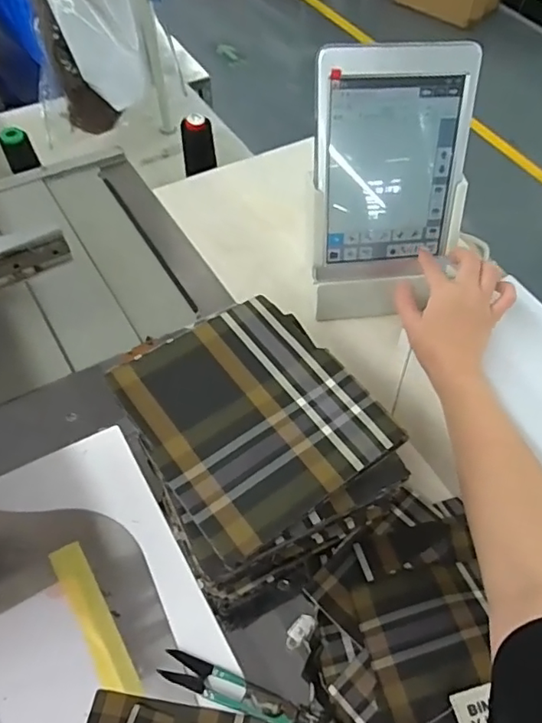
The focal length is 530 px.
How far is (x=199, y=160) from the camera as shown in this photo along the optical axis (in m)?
0.863

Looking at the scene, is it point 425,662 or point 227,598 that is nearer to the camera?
point 425,662

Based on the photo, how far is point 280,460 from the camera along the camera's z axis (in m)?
0.355

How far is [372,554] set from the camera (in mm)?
426

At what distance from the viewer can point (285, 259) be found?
66.2 centimetres

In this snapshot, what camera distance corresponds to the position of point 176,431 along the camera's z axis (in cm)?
36.5

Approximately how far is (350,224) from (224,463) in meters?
0.313

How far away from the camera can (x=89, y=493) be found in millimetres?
466

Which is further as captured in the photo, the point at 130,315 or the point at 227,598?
the point at 130,315

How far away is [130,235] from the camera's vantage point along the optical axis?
0.653 meters

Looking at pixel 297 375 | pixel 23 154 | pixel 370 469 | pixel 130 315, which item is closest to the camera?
pixel 370 469

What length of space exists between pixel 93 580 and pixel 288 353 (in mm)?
239

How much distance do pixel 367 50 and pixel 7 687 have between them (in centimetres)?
57.8

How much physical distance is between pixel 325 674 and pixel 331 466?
168mm

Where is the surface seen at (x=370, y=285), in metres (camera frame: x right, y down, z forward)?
(0.107, -0.079, 0.571)

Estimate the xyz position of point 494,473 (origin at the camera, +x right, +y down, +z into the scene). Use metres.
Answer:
(0.166, 0.084, 0.378)

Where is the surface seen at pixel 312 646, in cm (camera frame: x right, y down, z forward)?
(3.2, 21.8, 38.2)

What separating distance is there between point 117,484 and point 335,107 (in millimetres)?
386

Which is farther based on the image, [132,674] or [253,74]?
[253,74]

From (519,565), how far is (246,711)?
221 mm

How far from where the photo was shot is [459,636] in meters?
0.363

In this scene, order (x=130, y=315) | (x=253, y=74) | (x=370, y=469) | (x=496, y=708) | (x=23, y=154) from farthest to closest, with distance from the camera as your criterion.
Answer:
1. (x=253, y=74)
2. (x=23, y=154)
3. (x=130, y=315)
4. (x=370, y=469)
5. (x=496, y=708)

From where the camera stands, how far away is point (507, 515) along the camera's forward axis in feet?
1.157
